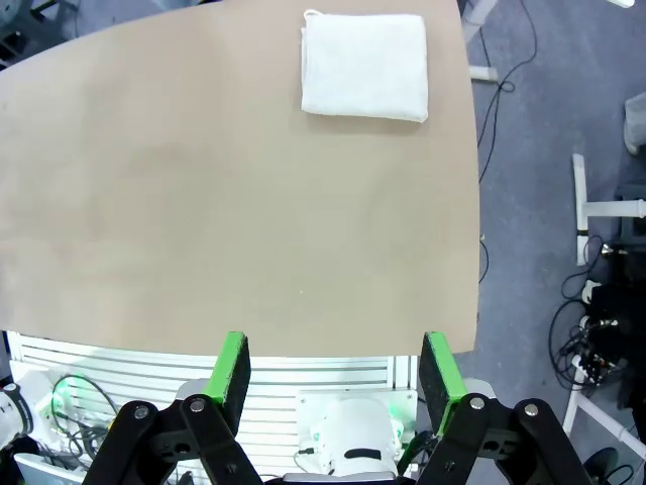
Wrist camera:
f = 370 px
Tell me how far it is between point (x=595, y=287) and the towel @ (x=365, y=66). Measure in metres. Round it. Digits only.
1.43
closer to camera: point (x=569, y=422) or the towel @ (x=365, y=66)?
towel @ (x=365, y=66)
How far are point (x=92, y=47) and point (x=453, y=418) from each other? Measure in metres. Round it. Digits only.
0.78
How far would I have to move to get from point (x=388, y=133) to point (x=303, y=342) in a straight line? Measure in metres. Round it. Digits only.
0.34
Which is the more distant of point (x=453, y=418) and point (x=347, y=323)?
point (x=347, y=323)
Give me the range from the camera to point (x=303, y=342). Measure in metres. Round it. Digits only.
0.54
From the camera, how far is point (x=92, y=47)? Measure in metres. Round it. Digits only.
0.52
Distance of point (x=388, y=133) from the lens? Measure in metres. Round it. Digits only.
0.52
